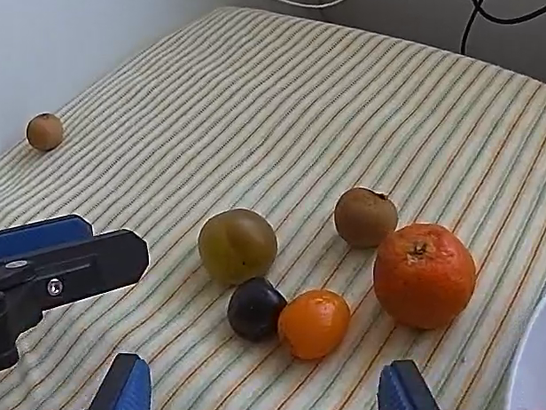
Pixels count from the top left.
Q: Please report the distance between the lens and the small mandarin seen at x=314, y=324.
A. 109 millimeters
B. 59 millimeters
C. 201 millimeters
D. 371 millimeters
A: C
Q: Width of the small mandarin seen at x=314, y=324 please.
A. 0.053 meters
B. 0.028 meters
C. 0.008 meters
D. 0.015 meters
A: B
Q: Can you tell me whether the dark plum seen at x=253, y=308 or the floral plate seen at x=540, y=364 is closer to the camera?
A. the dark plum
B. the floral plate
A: B
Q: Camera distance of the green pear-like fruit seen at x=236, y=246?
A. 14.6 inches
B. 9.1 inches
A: B
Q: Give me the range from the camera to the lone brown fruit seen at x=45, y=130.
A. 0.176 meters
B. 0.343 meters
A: B
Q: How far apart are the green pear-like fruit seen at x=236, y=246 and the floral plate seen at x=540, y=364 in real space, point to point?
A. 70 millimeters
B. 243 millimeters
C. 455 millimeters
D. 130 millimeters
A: D
